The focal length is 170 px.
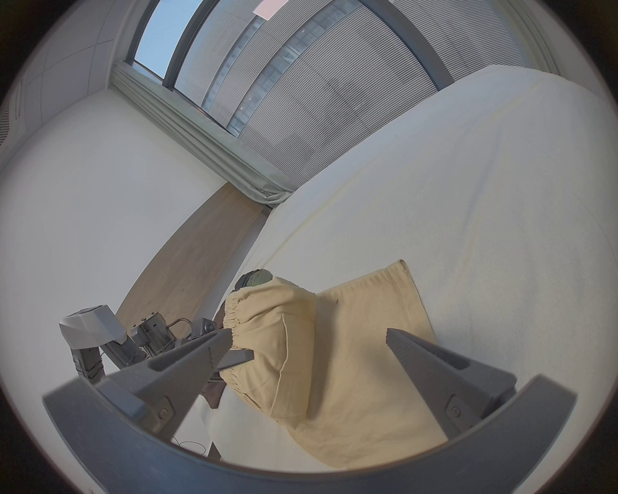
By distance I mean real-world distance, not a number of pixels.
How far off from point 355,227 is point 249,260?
0.723 m

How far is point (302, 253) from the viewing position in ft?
1.683

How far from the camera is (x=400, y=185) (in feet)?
1.157

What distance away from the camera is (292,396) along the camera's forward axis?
154 mm

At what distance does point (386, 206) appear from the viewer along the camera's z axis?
1.137ft

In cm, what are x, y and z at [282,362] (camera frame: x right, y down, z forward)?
(-2.8, 12.6, 16.0)

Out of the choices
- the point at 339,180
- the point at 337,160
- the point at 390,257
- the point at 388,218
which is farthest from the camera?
the point at 337,160

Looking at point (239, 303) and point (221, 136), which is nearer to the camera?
point (239, 303)

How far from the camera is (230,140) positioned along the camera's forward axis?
104.8 cm

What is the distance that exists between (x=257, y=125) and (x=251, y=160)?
0.933 ft

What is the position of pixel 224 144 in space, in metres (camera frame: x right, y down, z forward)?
(-0.619, -0.769, 1.043)

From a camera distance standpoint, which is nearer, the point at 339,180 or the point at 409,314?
the point at 409,314

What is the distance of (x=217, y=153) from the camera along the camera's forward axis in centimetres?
108.7

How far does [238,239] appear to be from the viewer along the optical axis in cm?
115.8

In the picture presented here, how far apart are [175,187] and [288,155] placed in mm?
905

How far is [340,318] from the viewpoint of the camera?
257mm

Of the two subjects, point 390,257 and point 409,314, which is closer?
point 409,314

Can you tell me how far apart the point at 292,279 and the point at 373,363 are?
315mm

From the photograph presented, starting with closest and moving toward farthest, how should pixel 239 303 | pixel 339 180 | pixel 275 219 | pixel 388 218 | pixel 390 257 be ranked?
pixel 239 303, pixel 390 257, pixel 388 218, pixel 339 180, pixel 275 219

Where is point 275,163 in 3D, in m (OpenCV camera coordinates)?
(-0.270, -0.699, 1.288)

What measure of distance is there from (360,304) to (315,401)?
0.163 meters

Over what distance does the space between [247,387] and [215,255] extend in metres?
1.027

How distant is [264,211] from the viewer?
4.685ft
